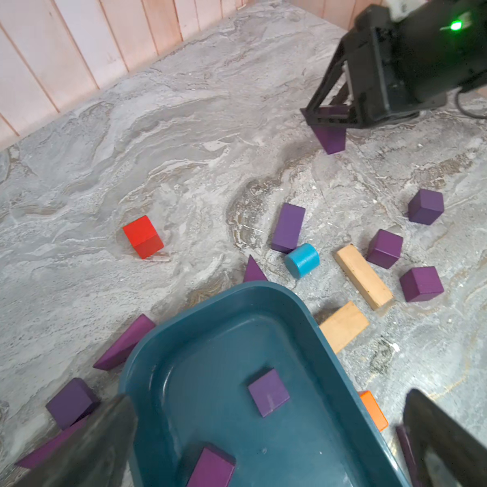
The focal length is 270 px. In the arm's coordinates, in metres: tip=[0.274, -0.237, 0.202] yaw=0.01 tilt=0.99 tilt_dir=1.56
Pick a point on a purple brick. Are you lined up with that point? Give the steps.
Purple brick: at (293, 214)
Spot straight below the gripper: (263, 410)
Gap right in the image ≈ 0.036 m
Gap up in the image ≈ 0.201 m
Image right, in the arm's axes = (cos(yaw), sin(yaw)) = (cos(0.01), sin(0.01)) = (1.000, 0.010)
Image up, in the arm's axes = (-sin(yaw), cos(yaw)) = (-0.010, 1.000)
Move = gap right · image right + gap up · image up = 0.036 · (1.000, 0.010) + 0.201 · (-0.010, 1.000) = (0.034, 0.201) m
New position = tip + move = (0.274, -0.237) + (0.034, 0.201) = (0.308, -0.036) m
Distance to move = √(0.034² + 0.201²) = 0.204 m
Lined up (within 0.02 m)? 0.204 ≥ 0.02, so no
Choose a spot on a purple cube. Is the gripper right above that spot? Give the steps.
Purple cube: at (385, 247)
Spot straight below the gripper: (263, 410)
Gap right in the image ≈ 0.139 m
Gap up in the image ≈ 0.152 m
Image right, in the arm's axes = (cos(yaw), sin(yaw)) = (cos(0.01), sin(0.01)) = (1.000, 0.010)
Image up, in the arm's axes = (-sin(yaw), cos(yaw)) = (-0.010, 1.000)
Move = gap right · image right + gap up · image up = 0.139 · (1.000, 0.010) + 0.152 · (-0.010, 1.000) = (0.137, 0.153) m
New position = tip + move = (0.274, -0.237) + (0.137, 0.153) = (0.411, -0.084) m
Distance to move = √(0.137² + 0.153²) = 0.205 m
Lined up (within 0.02 m)? 0.205 ≥ 0.02, so no
